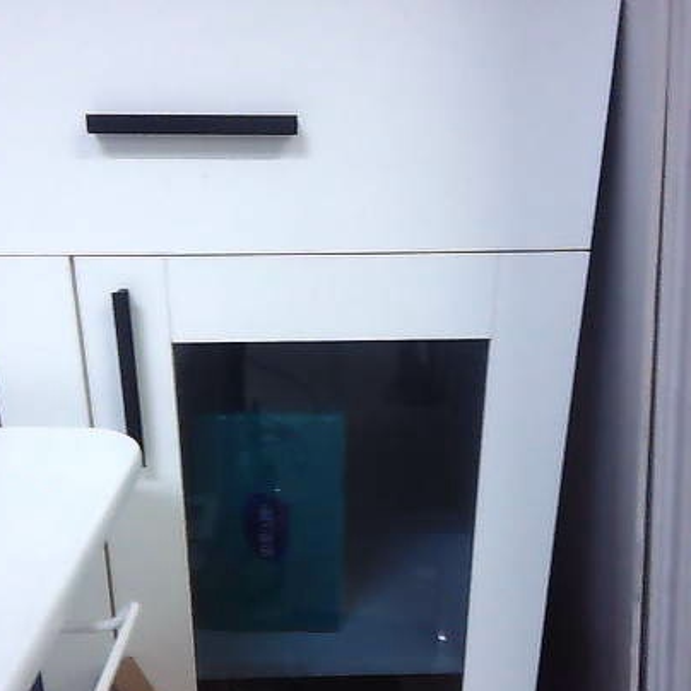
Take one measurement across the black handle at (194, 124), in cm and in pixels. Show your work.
Physical span ~ 14.8 cm
Opposite edges: (88, 124), (296, 125)
Span in pixels = sqrt((296 - 88)**2 + (125 - 124)**2) = 208 px
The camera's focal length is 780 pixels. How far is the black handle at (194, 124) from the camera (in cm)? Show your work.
Depth = focal length * physical span / span in pixels = 780 * 14.8 / 208 = 55.5 cm
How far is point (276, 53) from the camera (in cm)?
55.1
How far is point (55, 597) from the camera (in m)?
0.381
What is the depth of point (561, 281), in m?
0.621
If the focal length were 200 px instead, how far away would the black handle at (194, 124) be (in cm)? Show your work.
Depth = focal length * physical span / span in pixels = 200 * 14.8 / 208 = 14.2 cm
